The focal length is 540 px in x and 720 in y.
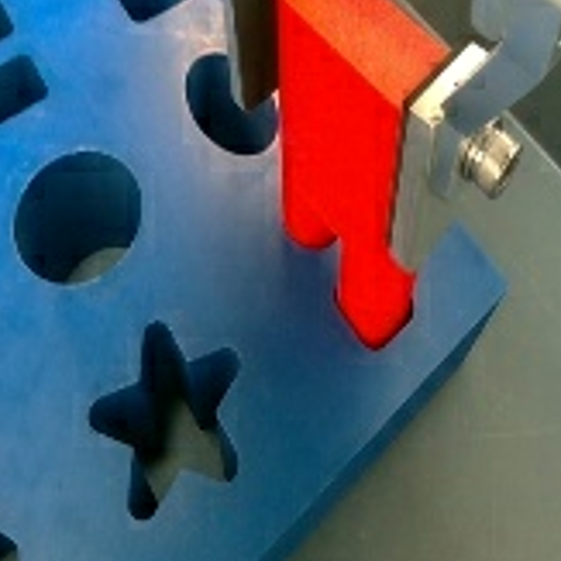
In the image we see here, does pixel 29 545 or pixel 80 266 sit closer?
pixel 29 545

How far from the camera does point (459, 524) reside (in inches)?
8.02

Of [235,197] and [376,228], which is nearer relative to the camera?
[376,228]

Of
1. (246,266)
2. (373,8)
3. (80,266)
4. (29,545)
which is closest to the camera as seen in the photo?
(373,8)

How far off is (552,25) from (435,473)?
15.8 centimetres

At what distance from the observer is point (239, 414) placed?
167mm

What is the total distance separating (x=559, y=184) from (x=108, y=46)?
22.2cm

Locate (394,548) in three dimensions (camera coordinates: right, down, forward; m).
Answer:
(0.042, 0.075, 0.200)

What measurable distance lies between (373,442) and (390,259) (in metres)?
0.05

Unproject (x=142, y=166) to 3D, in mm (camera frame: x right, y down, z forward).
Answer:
(-51, -32, 200)

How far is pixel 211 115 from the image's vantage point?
0.25 metres

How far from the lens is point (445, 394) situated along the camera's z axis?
0.733 feet

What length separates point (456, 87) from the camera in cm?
10.5

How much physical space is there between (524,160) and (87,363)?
224 mm

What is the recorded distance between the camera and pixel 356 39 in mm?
122

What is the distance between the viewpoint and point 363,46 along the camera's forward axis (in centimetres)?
12.1

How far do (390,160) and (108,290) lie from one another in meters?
0.10

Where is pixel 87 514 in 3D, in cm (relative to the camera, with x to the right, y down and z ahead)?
(-5.4, 4.9, 15.4)

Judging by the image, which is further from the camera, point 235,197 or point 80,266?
point 80,266

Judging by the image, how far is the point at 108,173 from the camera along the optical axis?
209 mm

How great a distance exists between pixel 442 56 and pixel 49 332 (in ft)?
0.44

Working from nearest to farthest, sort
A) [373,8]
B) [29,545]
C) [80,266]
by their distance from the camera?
[373,8] < [29,545] < [80,266]

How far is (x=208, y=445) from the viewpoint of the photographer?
212 mm
